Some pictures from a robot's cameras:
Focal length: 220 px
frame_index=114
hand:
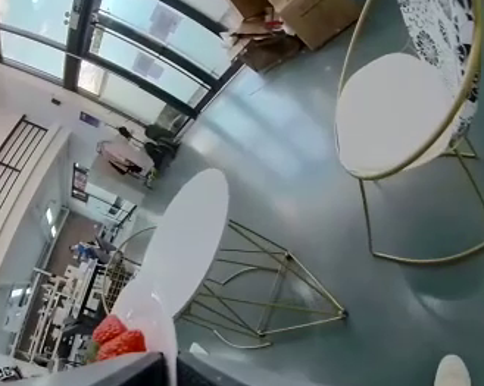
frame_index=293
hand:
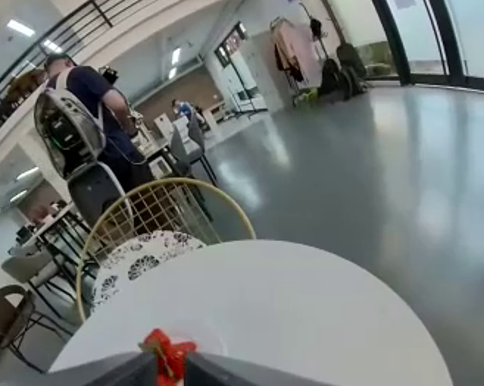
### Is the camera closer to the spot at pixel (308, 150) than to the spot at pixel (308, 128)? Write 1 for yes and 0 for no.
1

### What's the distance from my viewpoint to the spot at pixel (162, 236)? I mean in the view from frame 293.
2.1 feet

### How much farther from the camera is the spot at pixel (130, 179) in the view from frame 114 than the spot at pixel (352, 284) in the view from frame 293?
14.9 feet

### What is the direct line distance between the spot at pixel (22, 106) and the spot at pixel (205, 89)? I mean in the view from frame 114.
14.0 feet

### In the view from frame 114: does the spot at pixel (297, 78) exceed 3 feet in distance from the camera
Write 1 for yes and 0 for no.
1

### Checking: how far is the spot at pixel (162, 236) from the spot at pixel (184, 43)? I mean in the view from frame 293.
18.6 feet

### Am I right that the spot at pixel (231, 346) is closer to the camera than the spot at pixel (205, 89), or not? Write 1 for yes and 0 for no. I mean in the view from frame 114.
1

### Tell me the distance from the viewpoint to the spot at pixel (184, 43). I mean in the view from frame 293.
15.9 feet

